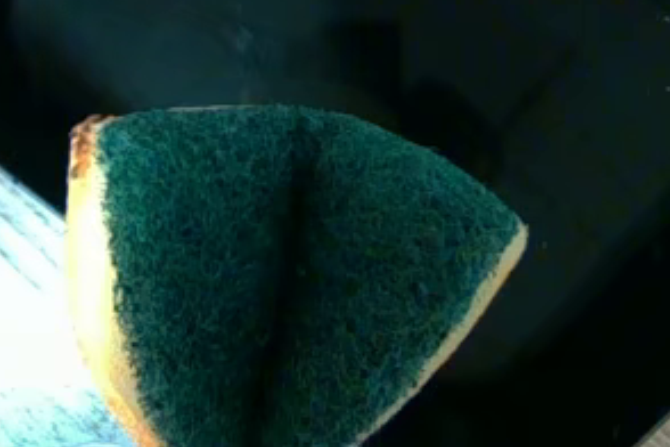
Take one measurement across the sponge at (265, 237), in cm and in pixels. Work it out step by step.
Actual size ≈ 4.8 cm
Opposite edges: (119, 417), (361, 121)
Size in the image = sqrt((361 - 119)^2 + (417 - 121)^2) = 382 px
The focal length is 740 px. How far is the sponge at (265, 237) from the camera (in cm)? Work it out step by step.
Distance = focal length * actual size / size in the image = 740 * 4.8 / 382 = 9.3 cm
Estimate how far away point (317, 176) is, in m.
0.09
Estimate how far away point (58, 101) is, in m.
0.19
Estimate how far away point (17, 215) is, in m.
0.20
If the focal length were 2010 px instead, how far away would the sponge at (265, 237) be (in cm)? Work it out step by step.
Distance = focal length * actual size / size in the image = 2010 * 4.8 / 382 = 25.3 cm
